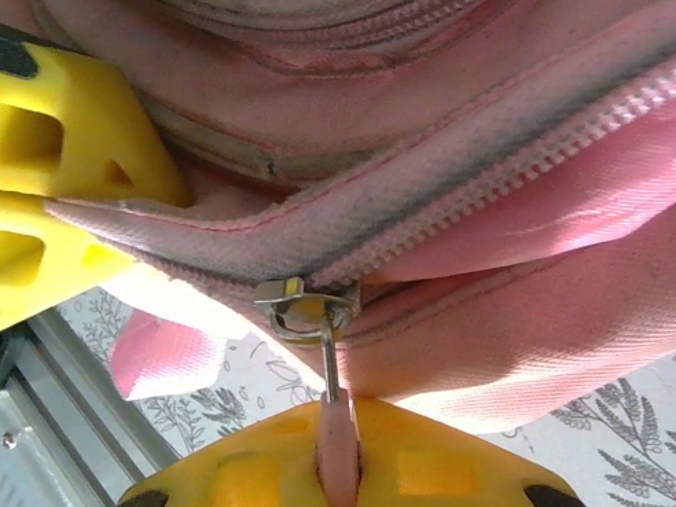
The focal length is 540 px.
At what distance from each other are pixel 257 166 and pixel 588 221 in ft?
0.209

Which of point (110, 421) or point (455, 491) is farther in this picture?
point (110, 421)

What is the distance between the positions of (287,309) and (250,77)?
55mm

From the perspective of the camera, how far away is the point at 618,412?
0.582ft

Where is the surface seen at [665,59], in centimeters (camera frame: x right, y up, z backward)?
(4.6, 2.7, -7.3)

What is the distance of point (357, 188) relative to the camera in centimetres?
8.9

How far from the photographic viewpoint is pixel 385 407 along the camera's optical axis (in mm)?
88

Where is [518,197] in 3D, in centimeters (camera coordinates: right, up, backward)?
(3.0, 0.9, -8.8)

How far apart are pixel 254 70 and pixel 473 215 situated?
60 millimetres

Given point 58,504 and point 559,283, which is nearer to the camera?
point 559,283

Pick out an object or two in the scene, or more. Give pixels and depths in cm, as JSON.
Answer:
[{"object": "metal zip slider", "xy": [304, 301], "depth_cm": 9.1}]

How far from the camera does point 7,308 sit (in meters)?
0.100

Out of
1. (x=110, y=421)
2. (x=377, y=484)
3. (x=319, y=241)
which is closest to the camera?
(x=377, y=484)

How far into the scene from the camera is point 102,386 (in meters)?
0.305

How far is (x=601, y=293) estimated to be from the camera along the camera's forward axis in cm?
10.2

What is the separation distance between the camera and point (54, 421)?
0.329 m

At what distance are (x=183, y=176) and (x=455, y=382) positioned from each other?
7.0 cm

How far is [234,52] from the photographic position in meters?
0.117
